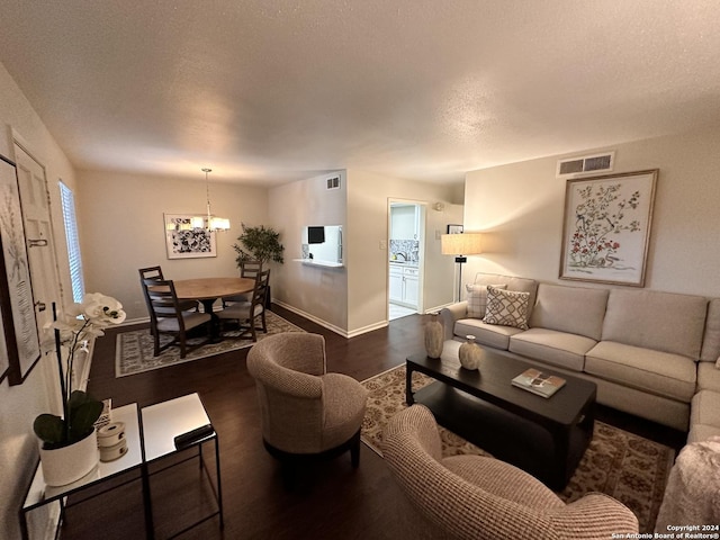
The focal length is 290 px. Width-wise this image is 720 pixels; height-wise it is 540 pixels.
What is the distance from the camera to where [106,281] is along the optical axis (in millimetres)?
4648

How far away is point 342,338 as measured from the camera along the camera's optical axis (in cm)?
432

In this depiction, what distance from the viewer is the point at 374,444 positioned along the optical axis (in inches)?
83.3

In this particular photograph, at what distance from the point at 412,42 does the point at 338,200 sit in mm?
3036

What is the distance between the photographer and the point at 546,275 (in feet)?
11.7

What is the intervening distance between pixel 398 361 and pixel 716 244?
3063 millimetres

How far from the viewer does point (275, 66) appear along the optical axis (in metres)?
1.59

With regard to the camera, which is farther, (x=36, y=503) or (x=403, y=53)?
(x=403, y=53)

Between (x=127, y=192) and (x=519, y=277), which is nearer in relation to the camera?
(x=519, y=277)

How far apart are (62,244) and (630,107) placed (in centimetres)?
479

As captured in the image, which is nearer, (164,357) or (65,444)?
(65,444)

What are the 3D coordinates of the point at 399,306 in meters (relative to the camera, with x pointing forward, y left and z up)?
(6.18, -0.84, -0.77)

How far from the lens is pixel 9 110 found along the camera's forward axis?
1590 mm

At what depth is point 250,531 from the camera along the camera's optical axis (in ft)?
4.96

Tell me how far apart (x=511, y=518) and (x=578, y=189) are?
3556 millimetres

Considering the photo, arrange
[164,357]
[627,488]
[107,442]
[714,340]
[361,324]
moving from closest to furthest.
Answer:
1. [107,442]
2. [627,488]
3. [714,340]
4. [164,357]
5. [361,324]

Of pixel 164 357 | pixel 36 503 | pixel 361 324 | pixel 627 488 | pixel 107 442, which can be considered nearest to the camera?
pixel 36 503

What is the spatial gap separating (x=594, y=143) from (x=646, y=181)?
592 mm

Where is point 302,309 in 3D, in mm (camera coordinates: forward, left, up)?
(5504, 1083, -746)

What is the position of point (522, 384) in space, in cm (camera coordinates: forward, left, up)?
(205, -113, -79)

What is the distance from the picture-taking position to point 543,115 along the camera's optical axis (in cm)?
223

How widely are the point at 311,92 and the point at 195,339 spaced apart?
12.4 ft

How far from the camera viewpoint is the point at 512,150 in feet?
10.5
